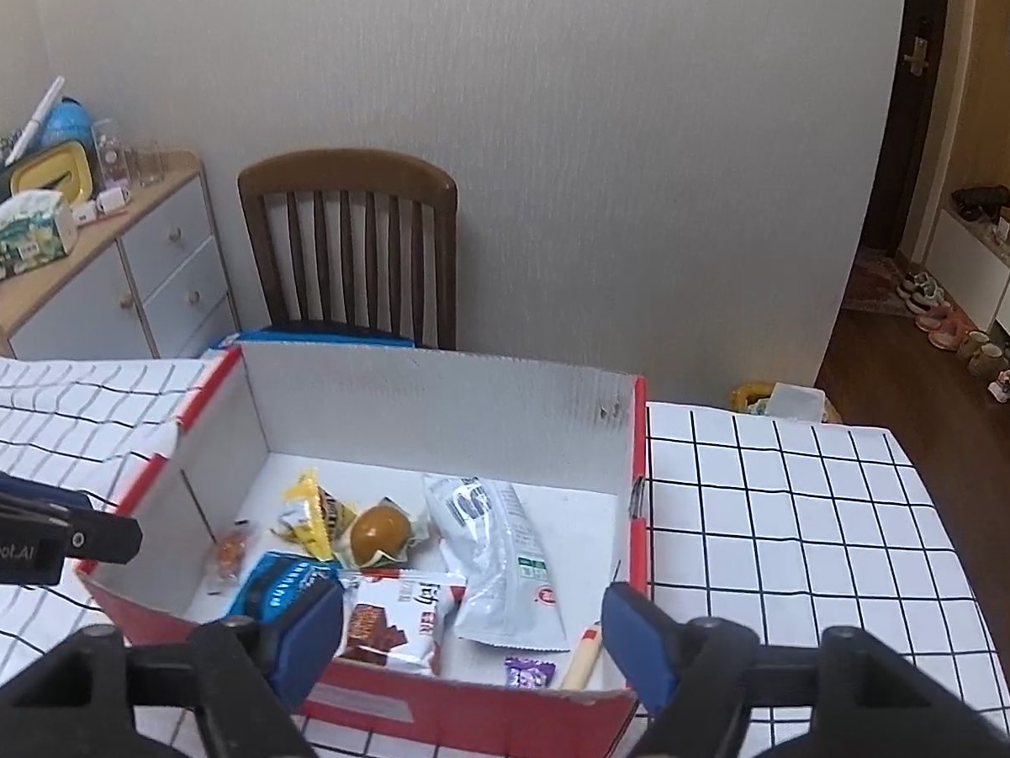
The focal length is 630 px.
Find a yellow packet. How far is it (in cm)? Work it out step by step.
Location: (313, 517)
Opposite edges: (283, 494), (343, 531)
Size in the image = √((343 - 283)² + (531 - 494)²) = 70 px
Actual size ≈ 4.6 cm
Distance = focal length × actual size / size in the image = 630 × 4.6 / 70 = 41.4 cm
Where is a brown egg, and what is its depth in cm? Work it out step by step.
Location: (383, 528)
Opposite edges: (350, 542), (409, 523)
Size in the image = √((409 - 350)² + (542 - 523)²) = 62 px
Actual size ≈ 4.0 cm
Distance = focal length × actual size / size in the image = 630 × 4.0 / 62 = 40.6 cm
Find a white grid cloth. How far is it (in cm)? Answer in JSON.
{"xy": [785, 528], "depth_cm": 41.7}
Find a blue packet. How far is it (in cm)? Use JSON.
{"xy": [280, 578], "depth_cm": 35.7}
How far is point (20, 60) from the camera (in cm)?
80.5
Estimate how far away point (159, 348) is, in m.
0.99
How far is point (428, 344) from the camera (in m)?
1.18
